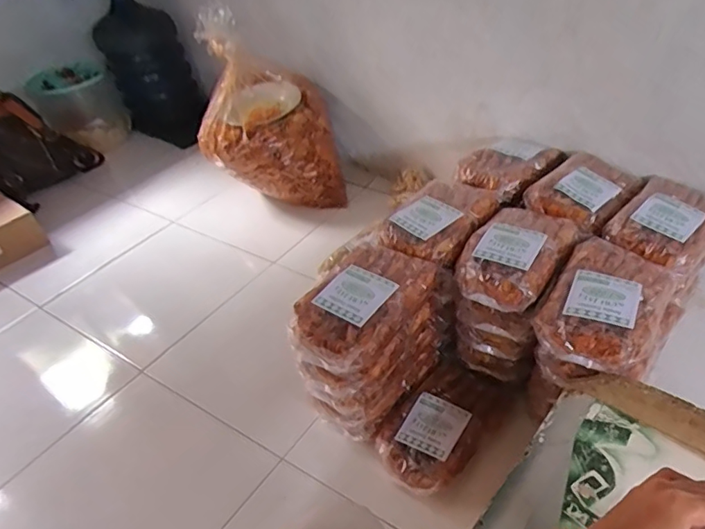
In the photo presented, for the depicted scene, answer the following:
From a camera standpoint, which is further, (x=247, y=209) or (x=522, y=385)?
(x=247, y=209)

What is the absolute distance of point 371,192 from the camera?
58.32 inches

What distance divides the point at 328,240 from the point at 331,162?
0.214 metres

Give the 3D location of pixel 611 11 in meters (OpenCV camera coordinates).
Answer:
(0.461, -0.447, 0.874)

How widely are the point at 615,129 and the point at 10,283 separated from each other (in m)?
1.475

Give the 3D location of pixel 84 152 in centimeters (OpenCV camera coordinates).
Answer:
(-85.8, -35.8, 182.8)

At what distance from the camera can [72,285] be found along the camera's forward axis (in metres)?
1.429

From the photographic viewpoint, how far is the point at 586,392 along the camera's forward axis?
2.214 ft

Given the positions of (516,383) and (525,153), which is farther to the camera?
(525,153)

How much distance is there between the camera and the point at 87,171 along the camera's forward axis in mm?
1861

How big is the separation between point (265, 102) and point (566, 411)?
44.86 inches

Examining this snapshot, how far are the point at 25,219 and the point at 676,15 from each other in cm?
160.3

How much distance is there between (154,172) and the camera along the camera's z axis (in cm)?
188.8

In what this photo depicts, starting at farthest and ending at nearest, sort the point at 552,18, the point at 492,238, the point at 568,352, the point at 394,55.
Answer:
the point at 394,55, the point at 552,18, the point at 492,238, the point at 568,352

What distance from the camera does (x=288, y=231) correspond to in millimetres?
1545

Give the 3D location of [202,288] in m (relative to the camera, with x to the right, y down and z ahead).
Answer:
(-0.490, 0.086, 1.783)

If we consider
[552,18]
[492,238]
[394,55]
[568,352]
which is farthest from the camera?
[394,55]

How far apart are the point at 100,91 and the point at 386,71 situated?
114.5 centimetres

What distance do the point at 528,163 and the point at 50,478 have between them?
3.690ft

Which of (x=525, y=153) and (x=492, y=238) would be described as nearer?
(x=492, y=238)

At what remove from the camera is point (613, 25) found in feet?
2.896

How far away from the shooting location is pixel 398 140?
148.1 centimetres

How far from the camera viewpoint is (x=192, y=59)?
195.6 centimetres
